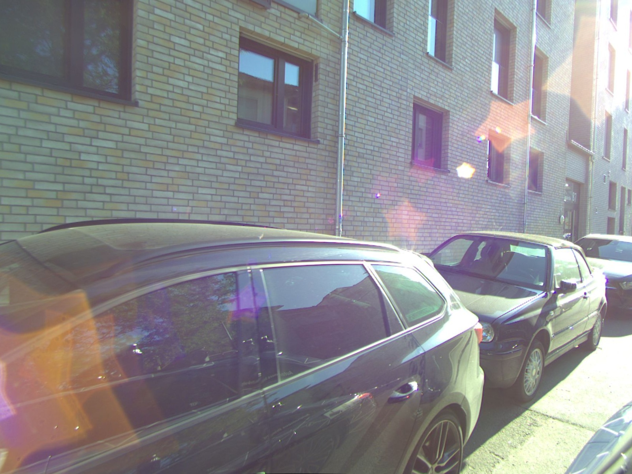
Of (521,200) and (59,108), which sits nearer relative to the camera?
(59,108)

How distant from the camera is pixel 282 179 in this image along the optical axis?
219 inches

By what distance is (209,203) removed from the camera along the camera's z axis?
4879mm

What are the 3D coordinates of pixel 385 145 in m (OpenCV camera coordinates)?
(1.23, -1.58, 7.06)

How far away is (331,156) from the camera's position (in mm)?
6192

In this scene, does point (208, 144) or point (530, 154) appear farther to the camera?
point (530, 154)

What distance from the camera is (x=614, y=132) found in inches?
728

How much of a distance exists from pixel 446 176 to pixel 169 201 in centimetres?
606

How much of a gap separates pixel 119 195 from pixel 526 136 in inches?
436

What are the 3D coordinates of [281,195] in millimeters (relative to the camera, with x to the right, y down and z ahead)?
(-499, -569, 5616)

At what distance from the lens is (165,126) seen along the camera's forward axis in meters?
4.50

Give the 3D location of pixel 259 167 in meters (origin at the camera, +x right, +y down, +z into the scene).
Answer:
(-0.78, -0.92, 5.35)

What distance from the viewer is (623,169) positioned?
64.9ft

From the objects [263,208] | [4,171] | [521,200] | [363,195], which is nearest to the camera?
[4,171]

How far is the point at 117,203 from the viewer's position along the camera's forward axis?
13.7ft

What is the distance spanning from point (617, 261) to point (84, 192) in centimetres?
907

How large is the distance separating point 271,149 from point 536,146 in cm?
1006

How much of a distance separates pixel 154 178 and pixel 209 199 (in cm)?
71

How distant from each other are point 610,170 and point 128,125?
2070cm

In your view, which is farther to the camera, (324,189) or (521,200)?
(521,200)

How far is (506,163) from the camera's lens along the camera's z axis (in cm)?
1088

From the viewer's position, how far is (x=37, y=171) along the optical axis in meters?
3.72

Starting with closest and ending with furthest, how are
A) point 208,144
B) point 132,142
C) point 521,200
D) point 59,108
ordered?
point 59,108 → point 132,142 → point 208,144 → point 521,200
